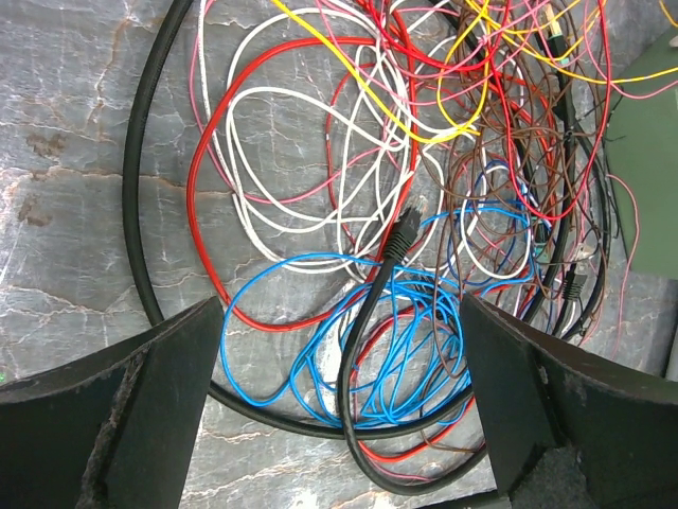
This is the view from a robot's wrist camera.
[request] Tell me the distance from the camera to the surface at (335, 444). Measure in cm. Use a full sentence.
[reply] The surface at (335, 444) lies at roughly 24.6cm from the camera.
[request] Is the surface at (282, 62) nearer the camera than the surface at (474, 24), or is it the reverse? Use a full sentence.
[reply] Of the surface at (282, 62) and the surface at (474, 24), the one in front from the camera's view is the surface at (282, 62).
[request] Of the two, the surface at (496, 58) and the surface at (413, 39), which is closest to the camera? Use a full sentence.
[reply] Between the surface at (496, 58) and the surface at (413, 39), the one that comes first in depth is the surface at (413, 39).
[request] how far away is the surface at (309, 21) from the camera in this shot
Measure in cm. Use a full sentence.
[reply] From the viewpoint of this photo, the surface at (309, 21) is 20.1cm away.
